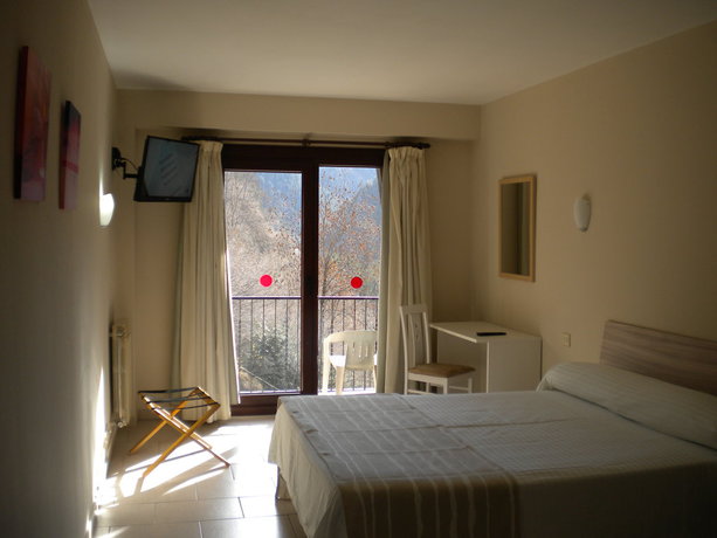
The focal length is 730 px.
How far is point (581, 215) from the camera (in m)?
4.353
